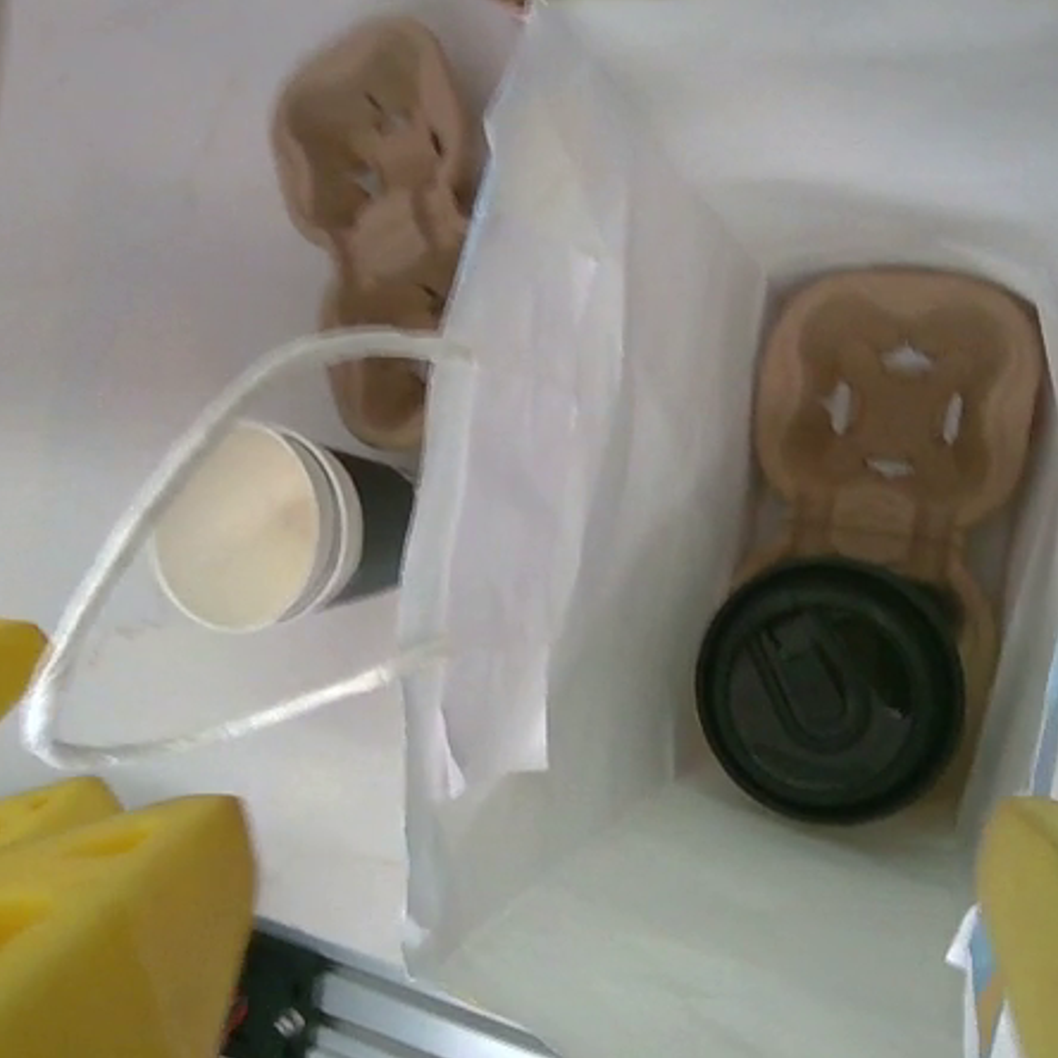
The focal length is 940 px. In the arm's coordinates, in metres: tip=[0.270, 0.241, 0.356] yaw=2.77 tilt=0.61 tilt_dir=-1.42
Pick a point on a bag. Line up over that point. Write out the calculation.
Bag: at (587, 296)
Where the gripper would land: (843, 650)
Gap right in the picture ≈ -0.055 m
Gap up in the picture ≈ 0.097 m
Picture right, in the arm's axes = (cos(yaw), sin(yaw)) = (cos(2.77), sin(2.77)) = (-0.932, 0.363)
Picture up, in the arm's axes = (-sin(yaw), cos(yaw)) = (-0.363, -0.932)
Move = gap right * picture right + gap up * picture up = -0.055 * (-0.932, 0.363) + 0.097 * (-0.363, -0.932) = (0.016, -0.110) m
Target = tip + move = (0.270, 0.241) + (0.016, -0.110) = (0.286, 0.131) m
Length of the move = sqrt(0.016^2 + (-0.110)^2) = 0.111 m
Already lined up (within 0.02 m)? 0.111 >= 0.02, so no
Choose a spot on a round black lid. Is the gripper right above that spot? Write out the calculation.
Round black lid: at (832, 689)
Where the gripper would land: (843, 650)
Gap right in the picture ≈ -0.003 m
Gap up in the picture ≈ -0.013 m
Picture right, in the arm's axes = (cos(yaw), sin(yaw)) = (cos(2.77), sin(2.77)) = (-0.932, 0.363)
Picture up, in the arm's axes = (-sin(yaw), cos(yaw)) = (-0.363, -0.932)
Move = gap right * picture right + gap up * picture up = -0.003 * (-0.932, 0.363) + (-0.013) * (-0.363, -0.932) = (0.008, 0.011) m
Target = tip + move = (0.270, 0.241) + (0.008, 0.011) = (0.278, 0.252) m
Length of the move = sqrt(0.008^2 + 0.011^2) = 0.014 m
Lined up (within 0.02 m)? 0.014 < 0.02, so yes
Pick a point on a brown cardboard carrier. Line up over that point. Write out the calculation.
Brown cardboard carrier: at (897, 406)
Where the gripper would land: (843, 650)
Gap right in the picture ≈ 0.013 m
Gap up in the picture ≈ 0.096 m
Picture right, in the arm's axes = (cos(yaw), sin(yaw)) = (cos(2.77), sin(2.77)) = (-0.932, 0.363)
Picture up, in the arm's axes = (-sin(yaw), cos(yaw)) = (-0.363, -0.932)
Move = gap right * picture right + gap up * picture up = 0.013 * (-0.932, 0.363) + 0.096 * (-0.363, -0.932) = (-0.047, -0.085) m
Target = tip + move = (0.270, 0.241) + (-0.047, -0.085) = (0.223, 0.156) m
Length of the move = sqrt((-0.047)^2 + (-0.085)^2) = 0.097 m
Already lined up (within 0.02 m)? 0.097 >= 0.02, so no
